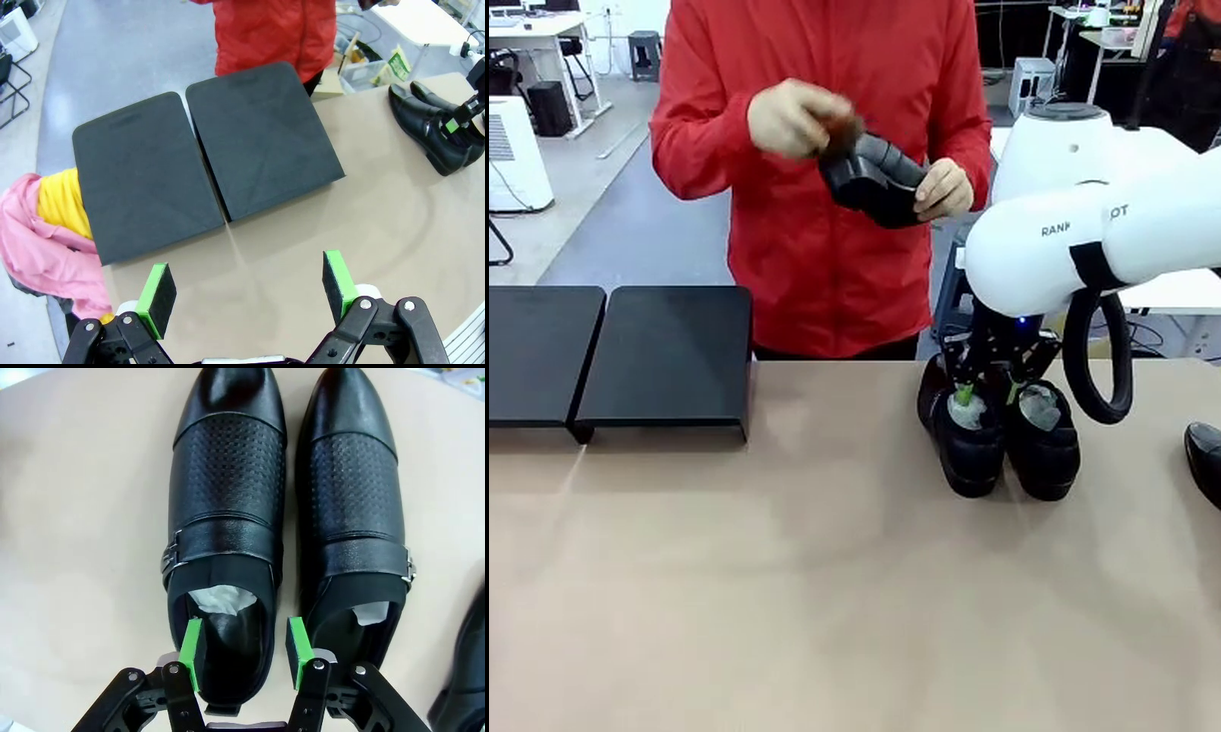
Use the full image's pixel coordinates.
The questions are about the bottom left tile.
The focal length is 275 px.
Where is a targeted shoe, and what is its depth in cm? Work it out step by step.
Pixel: (227, 481)
Endpoints: (168, 539), (282, 543)
Apparent size = √((282 - 168)² + (543 - 539)²) = 114 px
Physical size ≈ 7.2 cm
Distance from the camera = focal length · physical size / apparent size = 275 · 7.2 / 114 = 17.4 cm
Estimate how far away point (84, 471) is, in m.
0.222
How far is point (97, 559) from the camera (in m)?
0.247
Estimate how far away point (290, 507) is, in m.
0.227
